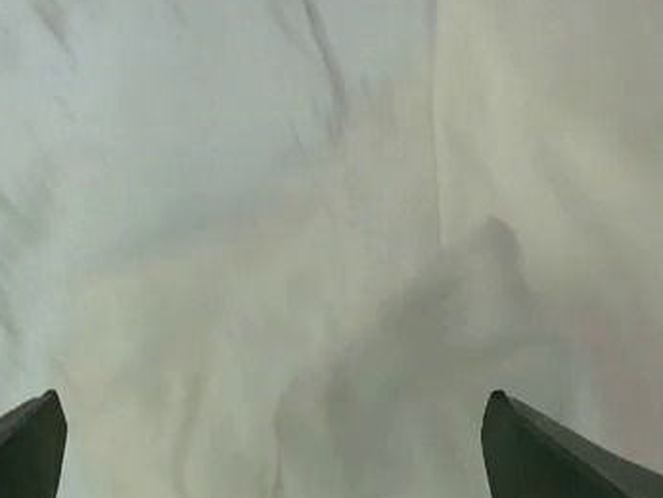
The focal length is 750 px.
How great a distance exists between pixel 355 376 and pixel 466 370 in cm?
5.2

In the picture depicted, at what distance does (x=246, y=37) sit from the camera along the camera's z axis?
0.412m

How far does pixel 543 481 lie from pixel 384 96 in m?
0.301

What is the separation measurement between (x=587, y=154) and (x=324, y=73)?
0.138 m

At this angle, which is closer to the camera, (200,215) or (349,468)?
(349,468)

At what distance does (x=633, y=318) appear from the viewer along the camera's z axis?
1.163 feet

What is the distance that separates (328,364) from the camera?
361 millimetres

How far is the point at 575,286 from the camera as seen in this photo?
361 mm

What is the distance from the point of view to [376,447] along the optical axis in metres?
0.348

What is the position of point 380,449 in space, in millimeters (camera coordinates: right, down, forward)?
(23, 94, 348)

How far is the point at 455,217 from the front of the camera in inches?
14.76

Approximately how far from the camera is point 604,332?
354 millimetres

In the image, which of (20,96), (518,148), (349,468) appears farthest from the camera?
(20,96)

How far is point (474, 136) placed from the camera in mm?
385

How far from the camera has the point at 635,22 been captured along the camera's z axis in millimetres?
394

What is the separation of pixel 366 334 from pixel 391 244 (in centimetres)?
4.6

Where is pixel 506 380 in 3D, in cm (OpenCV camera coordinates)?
(8.2, 6.2, 35.2)

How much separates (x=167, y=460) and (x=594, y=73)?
28.5 centimetres

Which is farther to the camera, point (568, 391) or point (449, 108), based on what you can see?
point (449, 108)

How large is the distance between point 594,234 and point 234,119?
0.190 metres

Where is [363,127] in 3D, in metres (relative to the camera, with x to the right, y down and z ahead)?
(0.016, -0.062, 0.392)

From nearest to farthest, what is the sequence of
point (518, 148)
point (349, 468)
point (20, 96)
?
point (349, 468) < point (518, 148) < point (20, 96)
